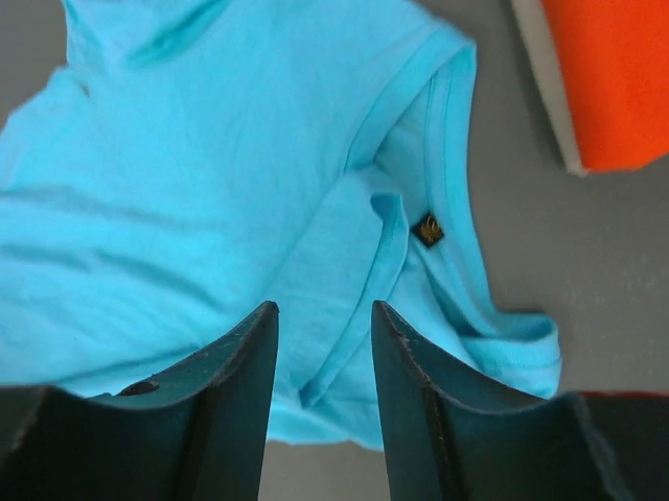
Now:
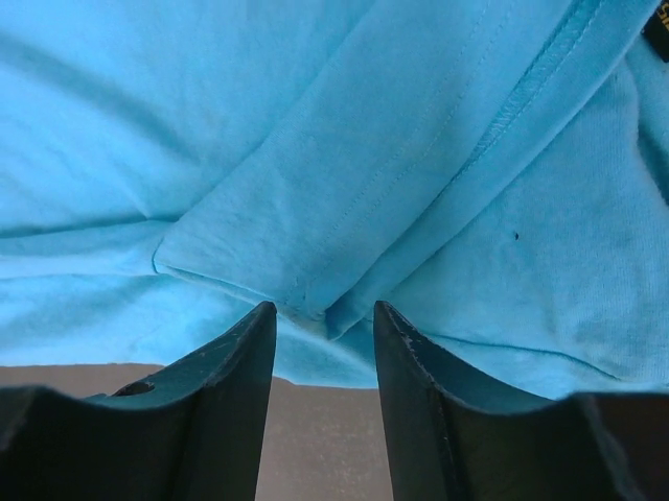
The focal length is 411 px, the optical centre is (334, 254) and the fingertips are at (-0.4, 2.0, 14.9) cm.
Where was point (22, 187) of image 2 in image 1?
[127, 337]
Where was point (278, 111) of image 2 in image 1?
[266, 283]
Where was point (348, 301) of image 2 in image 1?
[314, 384]
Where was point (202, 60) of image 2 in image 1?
[228, 261]
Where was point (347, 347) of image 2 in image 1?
[317, 414]
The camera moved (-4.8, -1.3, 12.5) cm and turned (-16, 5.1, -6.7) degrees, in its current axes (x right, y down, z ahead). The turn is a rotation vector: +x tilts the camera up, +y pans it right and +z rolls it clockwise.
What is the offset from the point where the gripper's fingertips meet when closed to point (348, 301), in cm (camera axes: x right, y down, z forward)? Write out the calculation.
In image 1: (314, 384)
Lens distortion: small
Without the rotation = (314, 384) rotated by (16, -5.1, 6.7) degrees = (271, 261)
Disparity in x = 271 - 348 = -77 px
Pixels from centre = 271 - 334 = -63 px
Depth = (focal length * move right - pixels from centre * move ahead) / disparity = (411 * (-4.8) - (-63) * 12.5) / (-77) = (-1972.8 - (-787.5)) / (-77) = -1185.3 / (-77) = 15.4 cm
Right of the camera = (x - centre x) * depth / focal length = (348 - 334) * 15.4 / 411 = 0.5 cm
Down from the camera = (y - centre y) * depth / focal length = (301 - 254) * 15.4 / 411 = 1.8 cm
Offset = (right, down, depth) - fingertips = (0.5, 1.8, 15.4) - (-0.4, 2.0, 14.9) = (0.9, -0.2, 0.5) cm
Would closing now pinch that exact spot? yes
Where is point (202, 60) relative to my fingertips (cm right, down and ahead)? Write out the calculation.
In image 1: (228, 261)
Lens distortion: too large to triangulate
Depth ≈ 15.0 cm
Right of the camera = (x - centre x) * depth / focal length = (202 - 334) * 15.0 / 411 = -4.8 cm
Down from the camera = (y - centre y) * depth / focal length = (60 - 254) * 15.0 / 411 = -7.1 cm
Offset = (right, down, depth) - fingertips = (-4.8, -7.1, 15.0) - (-0.4, 2.0, 14.9) = (-4.4, -9.1, 0.1) cm
Would closing now pinch that exact spot? no
